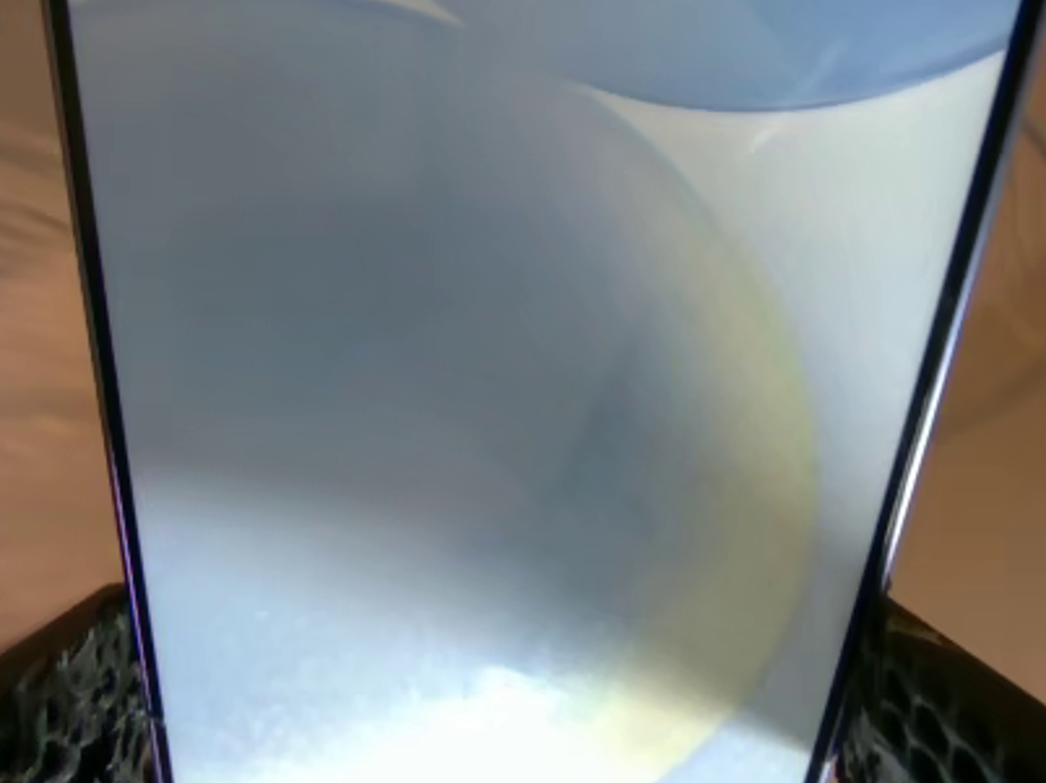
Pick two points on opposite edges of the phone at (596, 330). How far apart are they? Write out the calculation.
True size ≈ 7.7 cm
Edge pixels: (92, 330), (956, 330)
Size in pixels = 956 − 92 = 864 px
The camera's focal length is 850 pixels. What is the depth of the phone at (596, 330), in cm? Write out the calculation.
Distance from the camera = focal length × true size / size in pixels = 850 × 7.7 / 864 = 7.6 cm
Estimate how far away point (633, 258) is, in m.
0.075
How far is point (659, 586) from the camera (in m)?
0.085
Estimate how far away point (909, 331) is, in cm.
7.5
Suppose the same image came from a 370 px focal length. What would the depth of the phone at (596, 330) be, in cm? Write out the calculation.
Distance from the camera = focal length × true size / size in pixels = 370 × 7.7 / 864 = 3.3 cm
